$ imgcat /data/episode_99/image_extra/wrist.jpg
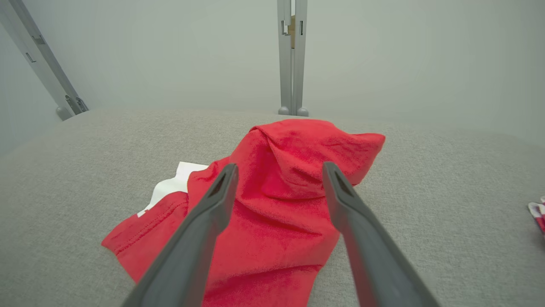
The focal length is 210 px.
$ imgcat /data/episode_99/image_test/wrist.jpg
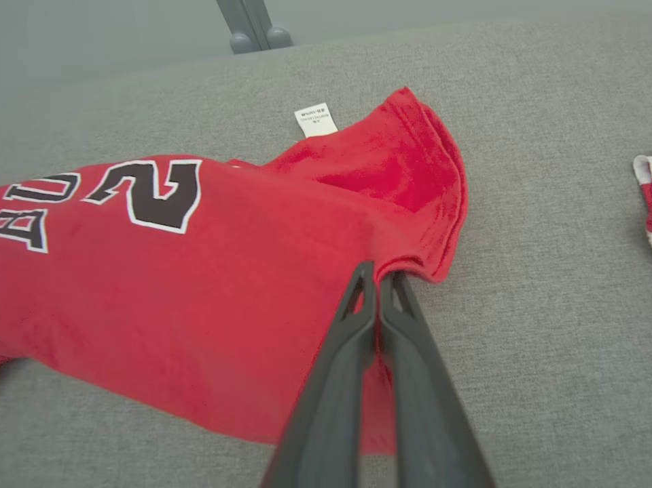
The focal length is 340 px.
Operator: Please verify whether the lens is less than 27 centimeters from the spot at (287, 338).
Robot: yes
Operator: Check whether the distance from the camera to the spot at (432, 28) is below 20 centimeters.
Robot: no
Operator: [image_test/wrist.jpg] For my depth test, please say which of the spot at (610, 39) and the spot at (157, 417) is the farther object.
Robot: the spot at (610, 39)
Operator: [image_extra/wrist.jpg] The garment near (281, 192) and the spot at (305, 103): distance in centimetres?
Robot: 57.9 centimeters
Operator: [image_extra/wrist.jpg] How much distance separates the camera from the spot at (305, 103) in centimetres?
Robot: 71.9 centimeters
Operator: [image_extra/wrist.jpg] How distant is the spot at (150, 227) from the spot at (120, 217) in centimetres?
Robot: 8.4 centimeters
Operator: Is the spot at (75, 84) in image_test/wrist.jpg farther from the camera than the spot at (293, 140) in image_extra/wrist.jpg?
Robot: yes
